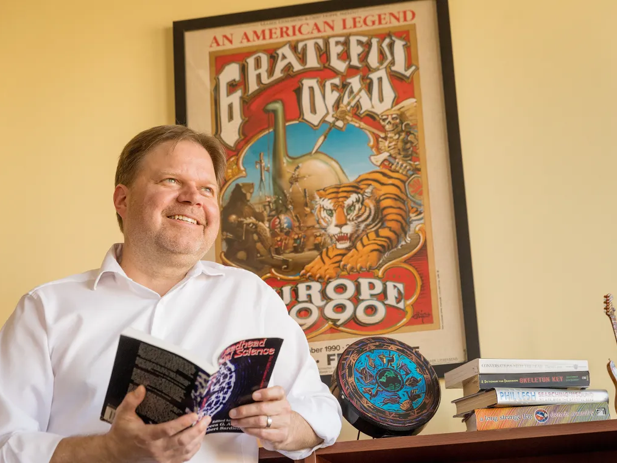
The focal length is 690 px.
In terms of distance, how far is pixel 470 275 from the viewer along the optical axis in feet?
6.59

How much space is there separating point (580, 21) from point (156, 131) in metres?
1.39

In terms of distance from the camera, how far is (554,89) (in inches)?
85.2

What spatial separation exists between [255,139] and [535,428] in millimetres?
1204

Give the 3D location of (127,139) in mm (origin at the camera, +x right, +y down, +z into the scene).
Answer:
(-593, -300, 2275)

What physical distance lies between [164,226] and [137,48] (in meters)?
1.01

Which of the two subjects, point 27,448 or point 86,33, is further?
point 86,33

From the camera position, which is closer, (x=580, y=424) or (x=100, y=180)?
(x=580, y=424)

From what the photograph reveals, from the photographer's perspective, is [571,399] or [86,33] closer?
[571,399]

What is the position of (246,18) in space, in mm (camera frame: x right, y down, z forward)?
(-207, -716, 2332)

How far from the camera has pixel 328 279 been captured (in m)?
2.07

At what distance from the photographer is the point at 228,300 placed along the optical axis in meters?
1.61

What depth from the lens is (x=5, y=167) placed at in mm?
2296

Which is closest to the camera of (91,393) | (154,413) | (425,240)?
(154,413)

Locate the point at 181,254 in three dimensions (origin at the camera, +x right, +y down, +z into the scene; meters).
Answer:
(-0.30, 0.05, 1.62)

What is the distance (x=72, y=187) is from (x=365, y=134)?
96 centimetres

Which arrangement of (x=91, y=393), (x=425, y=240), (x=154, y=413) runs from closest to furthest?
(x=154, y=413) < (x=91, y=393) < (x=425, y=240)

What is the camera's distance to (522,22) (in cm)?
223

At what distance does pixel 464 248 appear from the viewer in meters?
2.03

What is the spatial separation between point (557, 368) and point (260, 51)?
136cm

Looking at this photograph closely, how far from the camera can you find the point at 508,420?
1589mm

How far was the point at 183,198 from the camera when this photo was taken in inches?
65.5

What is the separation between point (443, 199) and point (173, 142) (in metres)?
0.83
